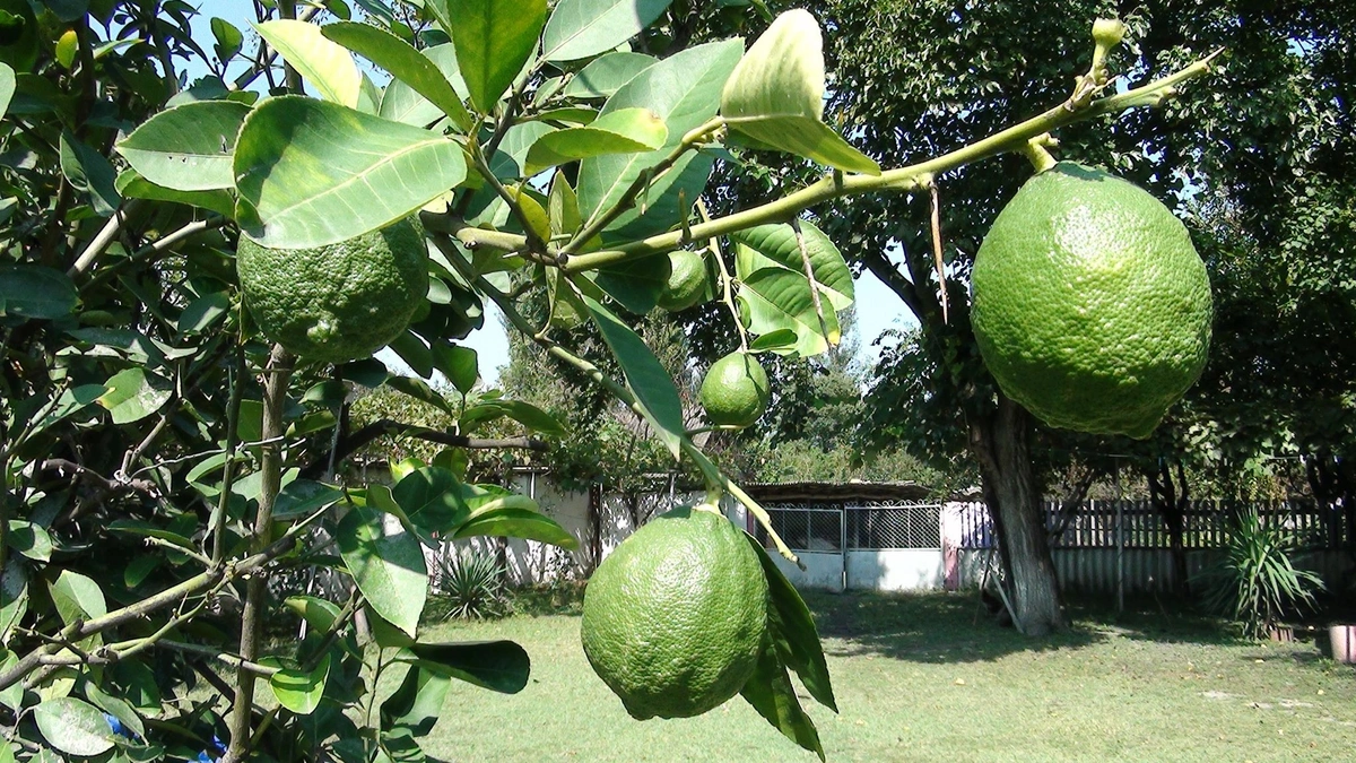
> I'd like to know the width of the green lemon at x=1091, y=303.
[a] 89 millimetres
[b] 177 millimetres
[c] 45 millimetres
a
> I'd like to know the width of the green leaf at x=335, y=173.
[a] 65 millimetres
[b] 32 millimetres
[c] 45 millimetres
c
> Need the fruit stem at x=869, y=184's length.
[a] 166 millimetres
[b] 271 millimetres
b
